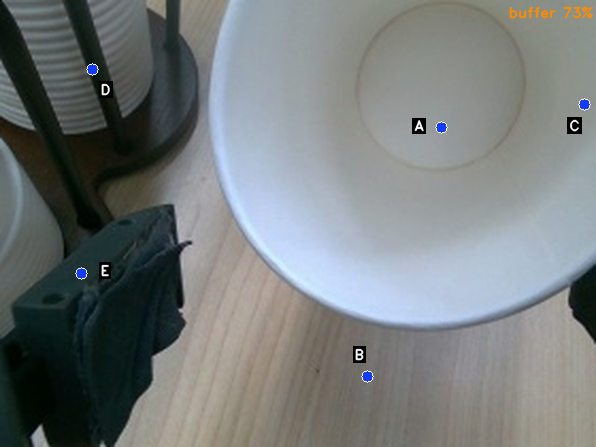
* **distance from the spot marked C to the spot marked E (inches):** 3.4
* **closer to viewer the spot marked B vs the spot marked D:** spot marked D
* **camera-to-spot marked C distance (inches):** 2.9
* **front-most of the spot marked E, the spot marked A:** spot marked E
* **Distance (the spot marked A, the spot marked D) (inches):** 4.9
